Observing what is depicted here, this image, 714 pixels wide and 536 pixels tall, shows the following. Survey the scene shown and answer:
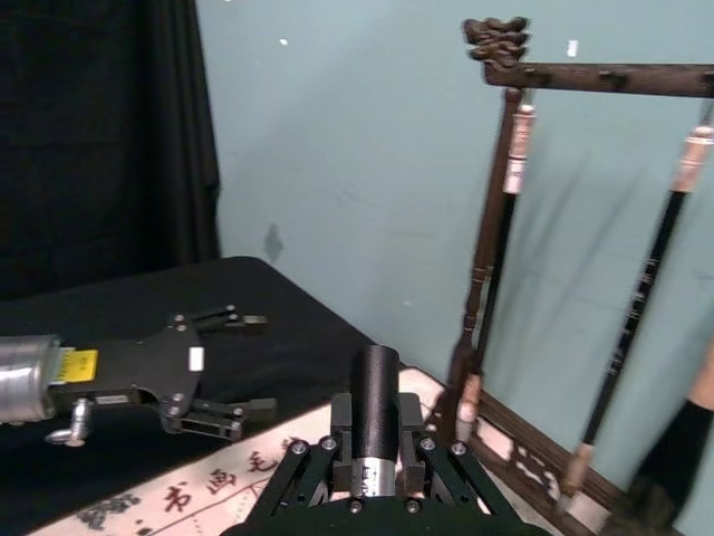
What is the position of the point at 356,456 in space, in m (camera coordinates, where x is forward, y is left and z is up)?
(0.150, -0.001, -0.064)

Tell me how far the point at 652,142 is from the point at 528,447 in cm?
23.1

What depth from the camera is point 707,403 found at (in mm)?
198

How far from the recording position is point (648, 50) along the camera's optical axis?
0.292 metres

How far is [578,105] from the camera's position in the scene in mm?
334

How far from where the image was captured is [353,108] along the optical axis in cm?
52.8

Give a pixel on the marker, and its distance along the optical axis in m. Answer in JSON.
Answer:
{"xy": [376, 408], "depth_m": 0.157}

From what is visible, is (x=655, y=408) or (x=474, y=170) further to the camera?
(x=474, y=170)

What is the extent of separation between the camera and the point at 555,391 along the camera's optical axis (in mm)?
402

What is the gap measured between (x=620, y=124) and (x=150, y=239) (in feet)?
2.692

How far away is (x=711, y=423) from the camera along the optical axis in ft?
0.666

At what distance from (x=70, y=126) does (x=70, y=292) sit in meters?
0.281

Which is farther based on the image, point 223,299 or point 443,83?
point 223,299

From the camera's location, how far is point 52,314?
1.957 ft

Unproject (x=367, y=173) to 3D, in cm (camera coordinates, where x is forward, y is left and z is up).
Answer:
(53.4, -1.6, 11.5)

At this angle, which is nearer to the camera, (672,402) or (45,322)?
(672,402)

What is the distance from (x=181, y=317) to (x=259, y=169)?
0.442 metres

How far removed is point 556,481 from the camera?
296 mm
